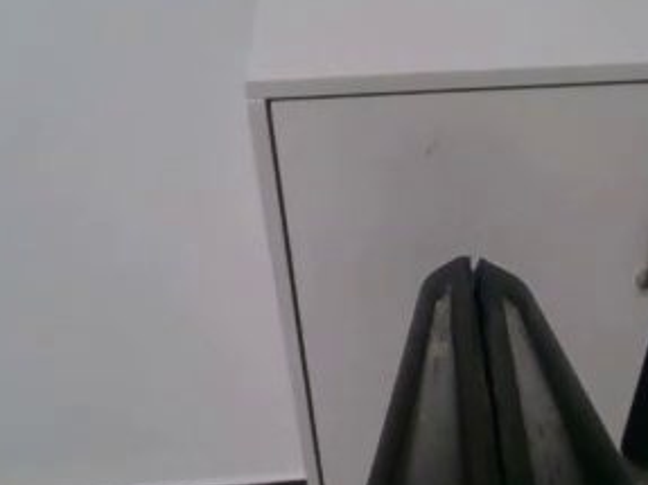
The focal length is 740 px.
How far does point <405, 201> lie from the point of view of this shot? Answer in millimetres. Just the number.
381
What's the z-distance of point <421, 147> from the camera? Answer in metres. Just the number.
0.364
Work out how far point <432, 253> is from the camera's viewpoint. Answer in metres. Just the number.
0.401
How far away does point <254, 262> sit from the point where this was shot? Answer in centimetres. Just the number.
73.0
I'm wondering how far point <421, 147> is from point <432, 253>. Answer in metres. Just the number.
0.065
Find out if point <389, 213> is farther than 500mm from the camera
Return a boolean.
False
